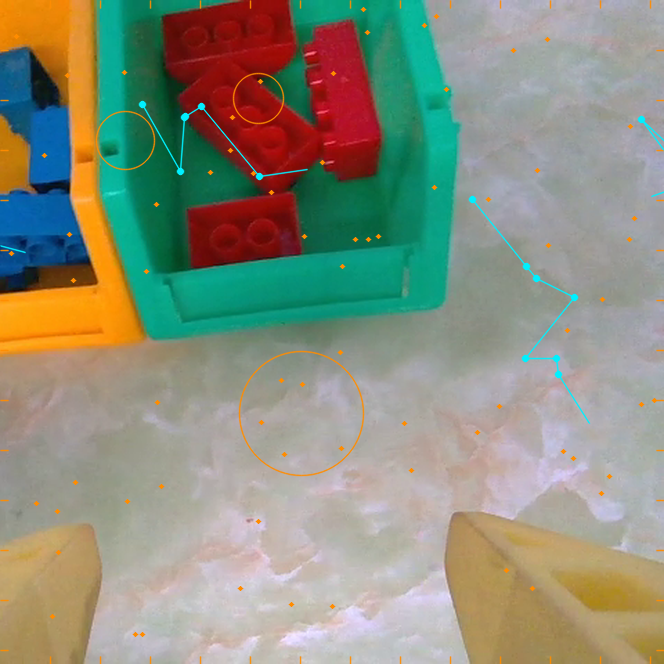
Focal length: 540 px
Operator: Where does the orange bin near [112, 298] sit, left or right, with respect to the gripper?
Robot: Left.
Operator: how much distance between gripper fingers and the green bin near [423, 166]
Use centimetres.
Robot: 14.0cm.
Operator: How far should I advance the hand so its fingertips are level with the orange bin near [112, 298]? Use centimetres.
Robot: 12.7cm.
